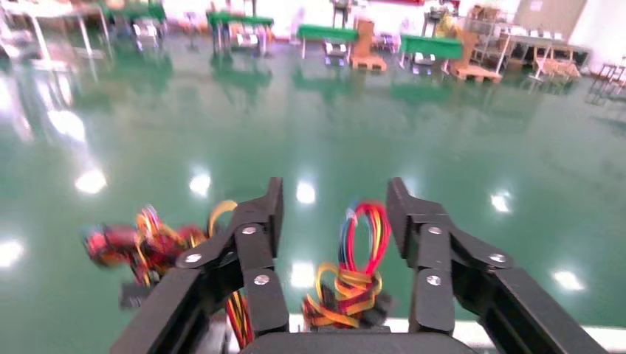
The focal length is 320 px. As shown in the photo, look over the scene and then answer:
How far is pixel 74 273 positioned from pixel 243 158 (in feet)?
3.843

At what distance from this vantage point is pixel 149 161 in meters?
2.068

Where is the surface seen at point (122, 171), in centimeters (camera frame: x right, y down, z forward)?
(-117.6, -5.6, 195.1)

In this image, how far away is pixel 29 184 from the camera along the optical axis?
1737mm

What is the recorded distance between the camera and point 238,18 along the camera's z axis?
186.57 inches

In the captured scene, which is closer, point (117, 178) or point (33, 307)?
point (33, 307)

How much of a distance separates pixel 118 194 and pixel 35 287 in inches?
24.46

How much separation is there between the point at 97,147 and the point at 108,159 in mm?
183

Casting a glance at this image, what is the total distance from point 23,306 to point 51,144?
1282mm

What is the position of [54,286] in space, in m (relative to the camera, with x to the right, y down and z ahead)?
(-1.039, 0.424, 1.274)

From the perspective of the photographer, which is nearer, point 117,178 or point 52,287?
point 52,287

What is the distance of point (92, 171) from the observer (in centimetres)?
191.0

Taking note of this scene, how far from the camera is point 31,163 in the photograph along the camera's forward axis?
1891 mm

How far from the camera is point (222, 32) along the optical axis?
4.862 metres

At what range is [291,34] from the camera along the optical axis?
5.118 metres

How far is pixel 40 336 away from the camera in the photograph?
1.114m

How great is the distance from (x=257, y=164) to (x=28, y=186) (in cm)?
125.7

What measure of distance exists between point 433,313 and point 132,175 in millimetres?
2171

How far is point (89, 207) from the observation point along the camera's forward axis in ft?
5.438

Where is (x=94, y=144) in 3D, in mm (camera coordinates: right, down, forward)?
(-1475, -239, 2138)
